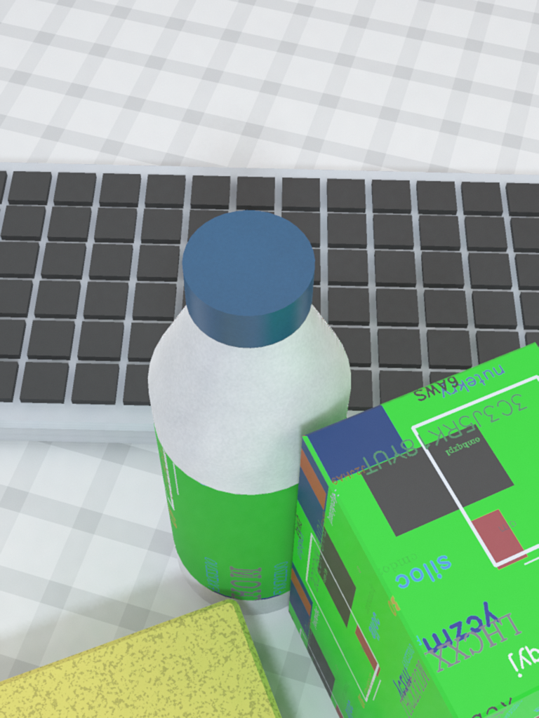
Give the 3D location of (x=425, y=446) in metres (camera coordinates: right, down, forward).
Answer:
(0.037, 0.021, 0.251)

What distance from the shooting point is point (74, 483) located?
1.272 ft

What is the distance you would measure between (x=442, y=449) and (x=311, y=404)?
0.112 feet

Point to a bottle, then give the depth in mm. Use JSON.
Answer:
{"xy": [243, 404], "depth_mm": 254}

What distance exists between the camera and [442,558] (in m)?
0.236

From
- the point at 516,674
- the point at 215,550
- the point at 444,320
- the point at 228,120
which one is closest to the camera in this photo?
the point at 516,674

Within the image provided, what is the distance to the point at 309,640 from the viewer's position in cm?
34.4

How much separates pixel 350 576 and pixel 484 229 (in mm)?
214

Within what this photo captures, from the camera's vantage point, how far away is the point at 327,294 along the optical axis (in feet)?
1.370

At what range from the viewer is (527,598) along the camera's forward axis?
0.760 ft

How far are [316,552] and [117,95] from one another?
0.939ft

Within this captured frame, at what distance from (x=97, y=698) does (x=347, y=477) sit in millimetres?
123

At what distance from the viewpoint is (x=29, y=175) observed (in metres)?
0.445

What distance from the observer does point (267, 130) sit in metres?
0.484

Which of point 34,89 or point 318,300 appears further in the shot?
point 34,89

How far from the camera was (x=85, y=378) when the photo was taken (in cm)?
39.2

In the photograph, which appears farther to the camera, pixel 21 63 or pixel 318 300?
pixel 21 63

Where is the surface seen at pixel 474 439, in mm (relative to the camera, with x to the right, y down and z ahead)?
(49, 19, 253)
